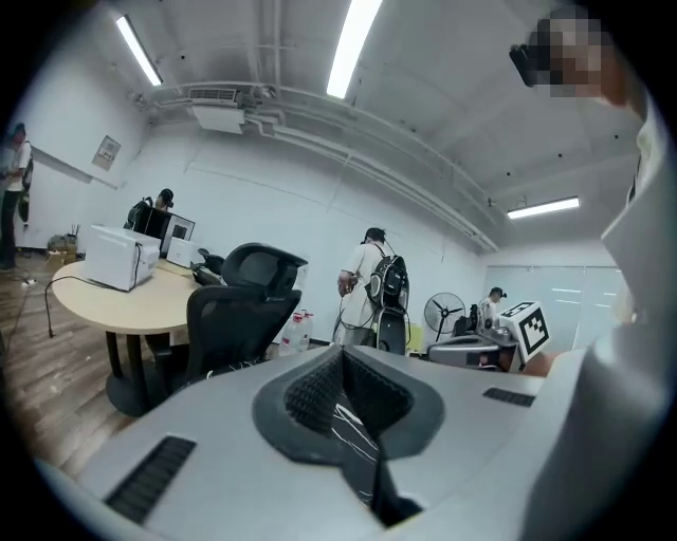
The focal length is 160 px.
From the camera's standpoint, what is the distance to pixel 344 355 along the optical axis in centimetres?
10.4

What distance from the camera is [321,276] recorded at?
2339 millimetres

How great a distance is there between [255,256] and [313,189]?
2225 millimetres

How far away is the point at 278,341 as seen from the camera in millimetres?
1794

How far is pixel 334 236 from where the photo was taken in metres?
2.391

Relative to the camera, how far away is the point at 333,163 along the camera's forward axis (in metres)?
2.381

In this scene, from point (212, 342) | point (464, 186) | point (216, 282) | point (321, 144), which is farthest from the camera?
point (464, 186)

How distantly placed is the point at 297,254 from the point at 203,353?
1.941m

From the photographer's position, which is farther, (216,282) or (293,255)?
(216,282)

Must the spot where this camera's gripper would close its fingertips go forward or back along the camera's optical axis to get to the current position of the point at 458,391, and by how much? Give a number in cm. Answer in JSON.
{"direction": "back", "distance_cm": 6.8}

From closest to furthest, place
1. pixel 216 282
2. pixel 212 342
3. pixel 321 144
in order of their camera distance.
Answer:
1. pixel 212 342
2. pixel 216 282
3. pixel 321 144

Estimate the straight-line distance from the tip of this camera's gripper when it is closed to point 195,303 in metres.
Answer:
0.434

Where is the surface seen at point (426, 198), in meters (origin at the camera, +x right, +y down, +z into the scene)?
(1.419, -1.177, 2.275)

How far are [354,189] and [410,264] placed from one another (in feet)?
5.339

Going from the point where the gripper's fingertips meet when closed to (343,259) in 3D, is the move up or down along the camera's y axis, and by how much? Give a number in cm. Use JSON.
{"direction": "up", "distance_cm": 22.1}

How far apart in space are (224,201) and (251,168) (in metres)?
0.665

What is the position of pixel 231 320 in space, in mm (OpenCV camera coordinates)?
(-353, 165, 451)

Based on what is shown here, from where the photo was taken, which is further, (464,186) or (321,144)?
(464,186)

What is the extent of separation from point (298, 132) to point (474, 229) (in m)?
3.395

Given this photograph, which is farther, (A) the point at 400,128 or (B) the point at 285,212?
(B) the point at 285,212

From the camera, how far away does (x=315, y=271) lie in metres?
2.320

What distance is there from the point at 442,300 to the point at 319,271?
2.433m

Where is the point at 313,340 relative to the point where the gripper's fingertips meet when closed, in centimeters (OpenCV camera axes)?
(-40.2, 103.0, 220.5)

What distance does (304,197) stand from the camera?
2281 millimetres

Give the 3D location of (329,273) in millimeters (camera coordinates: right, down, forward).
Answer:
(-147, 41, 2370)

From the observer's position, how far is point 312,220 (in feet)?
7.587

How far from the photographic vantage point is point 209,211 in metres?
1.946
